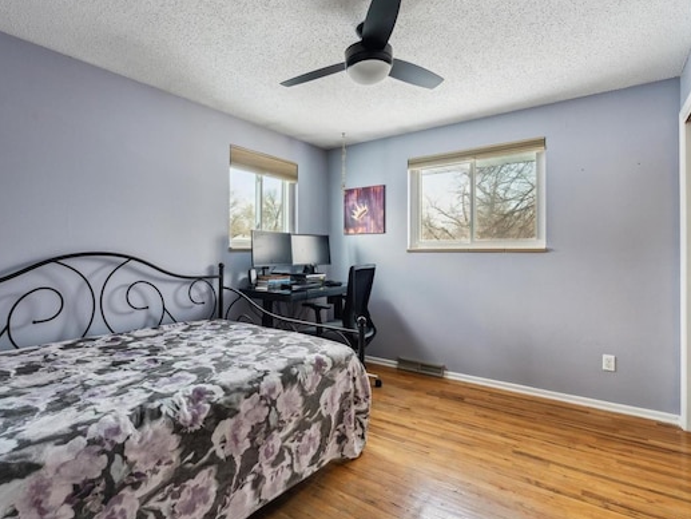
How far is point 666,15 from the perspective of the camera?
197cm

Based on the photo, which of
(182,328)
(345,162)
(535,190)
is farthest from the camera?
(345,162)

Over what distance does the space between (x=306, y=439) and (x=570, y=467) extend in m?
1.42

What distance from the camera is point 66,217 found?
2.14 m

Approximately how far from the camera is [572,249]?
9.85 ft

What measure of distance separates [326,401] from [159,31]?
2111 mm

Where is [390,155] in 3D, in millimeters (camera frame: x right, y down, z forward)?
(444, -1039, 3866)

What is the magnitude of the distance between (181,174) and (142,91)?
60cm

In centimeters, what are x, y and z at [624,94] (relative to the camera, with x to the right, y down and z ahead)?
(194, -116, 281)

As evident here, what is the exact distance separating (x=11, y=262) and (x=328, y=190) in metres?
2.95

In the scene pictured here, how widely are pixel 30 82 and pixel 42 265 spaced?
1.02 metres

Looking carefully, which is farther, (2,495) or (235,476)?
(235,476)

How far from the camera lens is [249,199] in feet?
11.4

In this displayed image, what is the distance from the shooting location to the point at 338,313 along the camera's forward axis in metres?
3.68

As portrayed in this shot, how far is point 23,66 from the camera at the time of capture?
197cm

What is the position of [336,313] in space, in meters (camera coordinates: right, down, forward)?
(-0.10, 0.52, 3.72)

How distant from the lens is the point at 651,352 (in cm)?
277

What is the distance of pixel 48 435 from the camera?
1.04 meters

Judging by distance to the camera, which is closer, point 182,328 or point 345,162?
point 182,328

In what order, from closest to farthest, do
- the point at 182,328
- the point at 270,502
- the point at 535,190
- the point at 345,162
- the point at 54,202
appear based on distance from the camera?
the point at 270,502
the point at 54,202
the point at 182,328
the point at 535,190
the point at 345,162

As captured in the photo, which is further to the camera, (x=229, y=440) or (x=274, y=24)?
(x=274, y=24)

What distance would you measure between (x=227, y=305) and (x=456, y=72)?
8.01ft

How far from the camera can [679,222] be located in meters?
2.65
